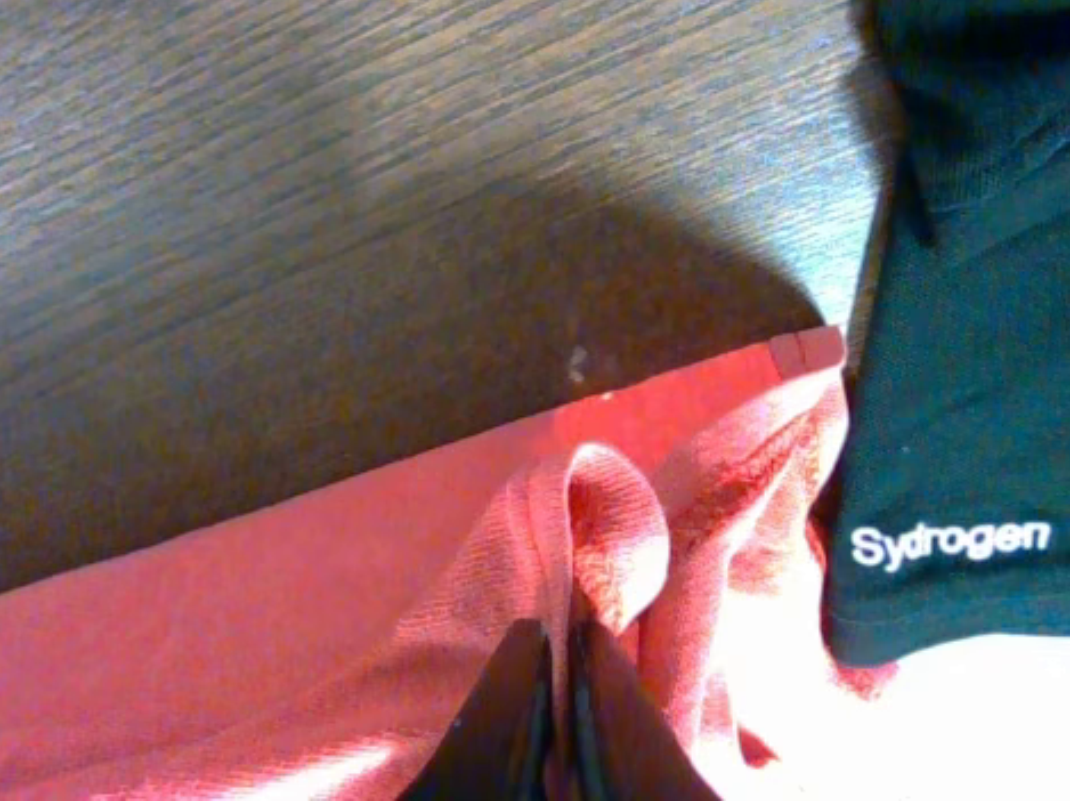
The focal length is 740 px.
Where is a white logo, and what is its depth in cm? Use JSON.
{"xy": [986, 539], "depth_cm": 18.1}
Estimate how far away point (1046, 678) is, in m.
0.208
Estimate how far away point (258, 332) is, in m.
0.172
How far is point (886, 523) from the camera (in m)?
0.178
